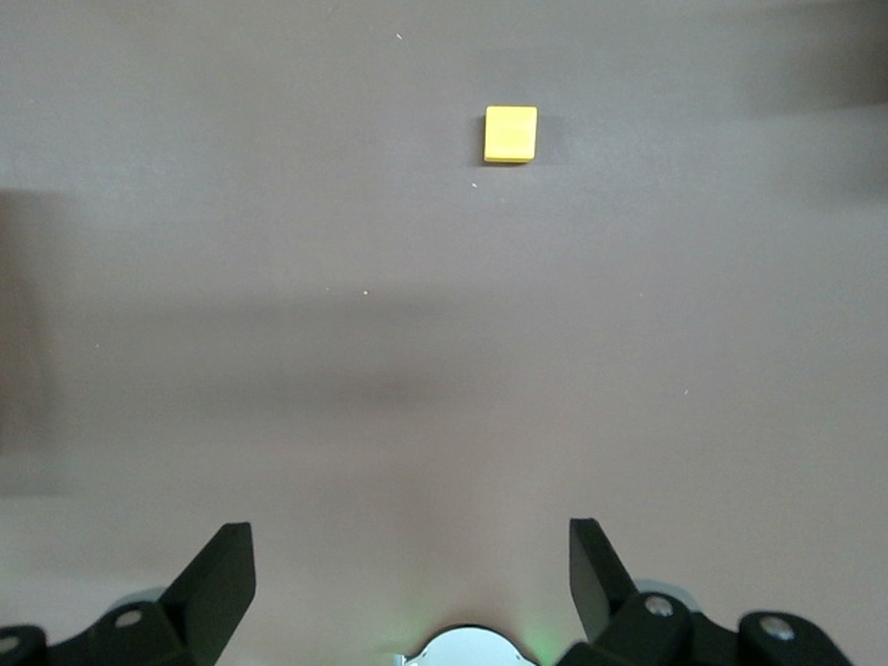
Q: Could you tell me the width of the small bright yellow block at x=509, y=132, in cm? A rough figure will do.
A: It measures about 5cm.
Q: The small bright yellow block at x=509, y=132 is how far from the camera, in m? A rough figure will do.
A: Roughly 0.53m.
